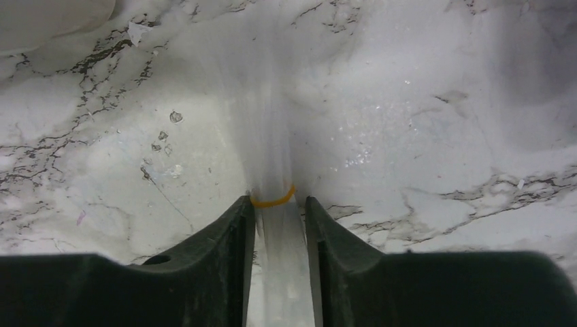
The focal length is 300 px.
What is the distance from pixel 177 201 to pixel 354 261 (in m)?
0.113

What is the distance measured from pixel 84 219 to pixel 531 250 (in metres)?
0.245

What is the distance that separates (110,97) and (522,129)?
188 mm

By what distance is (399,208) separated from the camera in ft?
0.497

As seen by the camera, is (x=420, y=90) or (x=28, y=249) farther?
(x=28, y=249)

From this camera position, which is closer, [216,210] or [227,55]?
[227,55]

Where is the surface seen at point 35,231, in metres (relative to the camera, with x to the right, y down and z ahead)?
(-0.144, 0.038, 0.165)

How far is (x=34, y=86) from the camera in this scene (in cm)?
13.2

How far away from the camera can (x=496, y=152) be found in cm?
13.8

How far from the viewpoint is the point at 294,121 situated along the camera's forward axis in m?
0.135

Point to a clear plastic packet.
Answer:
[272, 136]

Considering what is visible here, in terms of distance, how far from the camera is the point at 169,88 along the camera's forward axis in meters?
0.130

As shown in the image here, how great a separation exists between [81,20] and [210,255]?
0.113 m

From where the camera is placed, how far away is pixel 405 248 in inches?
6.37

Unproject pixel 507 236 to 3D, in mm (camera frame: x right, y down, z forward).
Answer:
(117, 38, 157)

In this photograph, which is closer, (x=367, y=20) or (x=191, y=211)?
(x=367, y=20)

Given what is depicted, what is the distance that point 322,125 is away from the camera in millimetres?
135

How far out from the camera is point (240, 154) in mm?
142
